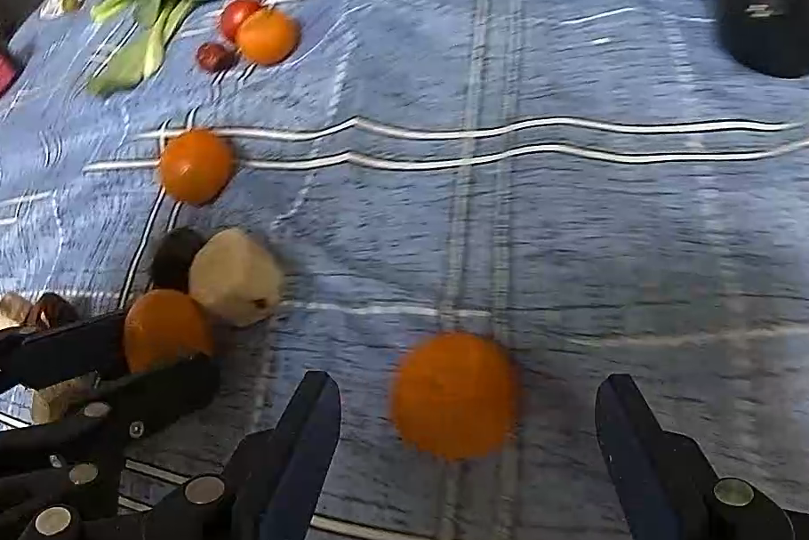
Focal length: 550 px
[request] what is distance of the red tomato at (243, 5) to the camera
Reply in plain English.
[reply] The range from the camera to the red tomato at (243, 5) is 27 centimeters.
[request] Taking depth into account, what's the distance between the orange at (455, 387) and the red tomato at (243, 5)? Reply in plain English.
[reply] Going straight from the orange at (455, 387) to the red tomato at (243, 5) covers 25 centimeters.
[request] Let me know whether the orange at (455, 387) exceeds 2 centimeters in width.
[reply] yes
[request] distance camera the orange at (455, 387)
Reply in plain English.
[reply] The estimated depth of the orange at (455, 387) from the camera is 13 centimeters.
